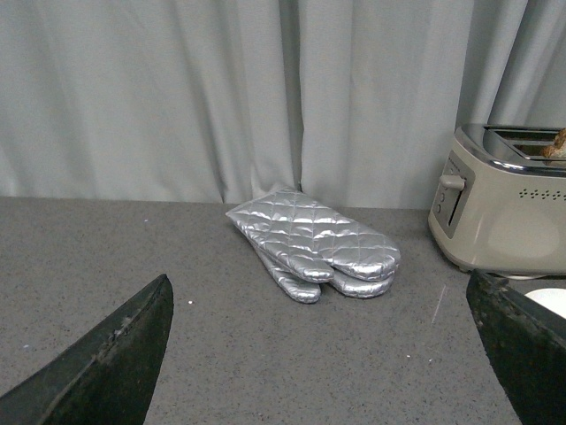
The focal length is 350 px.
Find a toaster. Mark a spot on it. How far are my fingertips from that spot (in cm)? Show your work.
Where the fingertips would meet: at (318, 281), depth ≈ 10.2 cm
Toaster: at (498, 212), depth ≈ 47.0 cm
Ahead = object depth - fingertip depth = 47.0 - 10.2 = 36.8 cm
Right of the fingertips ≈ 27.9 cm
Down from the fingertips ≈ -2.5 cm
Straight-line distance = √(ahead² + right² + down²) = √(36.8² + 27.9² + (-2.5)²) = 46.2 cm
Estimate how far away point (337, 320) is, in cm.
45.7
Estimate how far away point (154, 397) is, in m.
0.36
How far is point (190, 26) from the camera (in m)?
0.53
